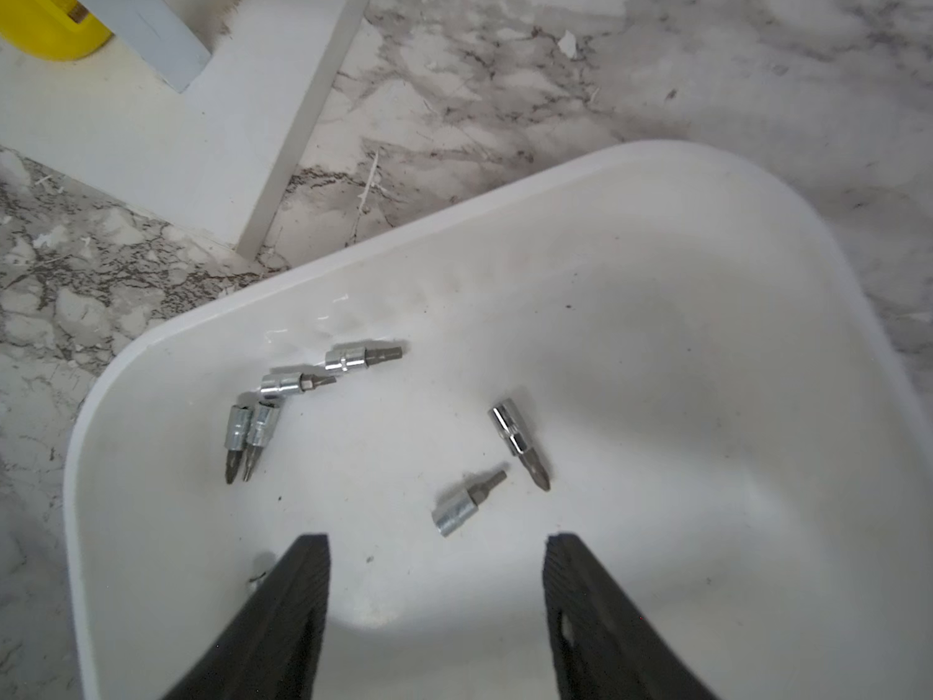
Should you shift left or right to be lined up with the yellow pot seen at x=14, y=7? Left.
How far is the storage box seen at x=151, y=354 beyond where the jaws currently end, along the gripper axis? 0.061 meters.
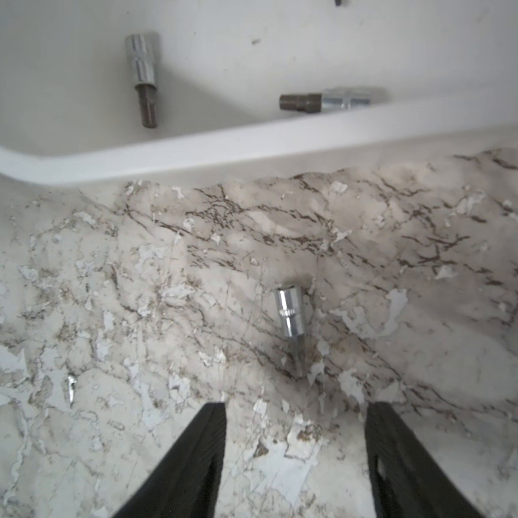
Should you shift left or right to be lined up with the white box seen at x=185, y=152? Left.
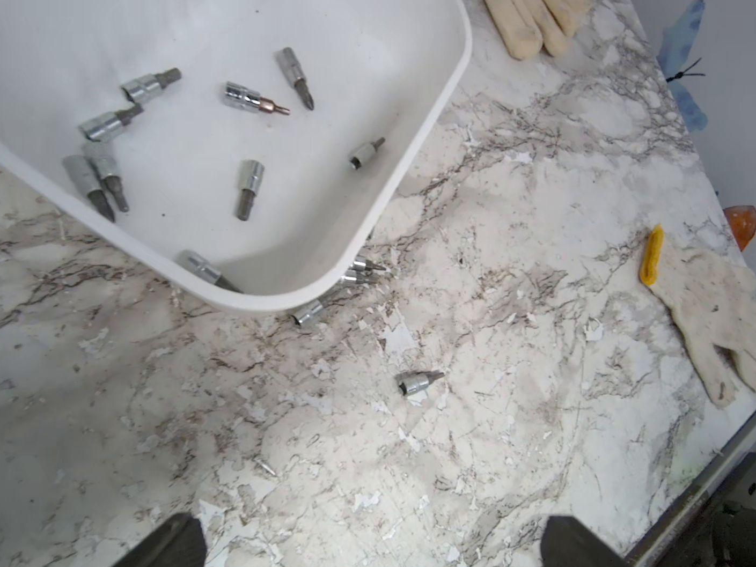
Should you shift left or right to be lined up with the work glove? Right.
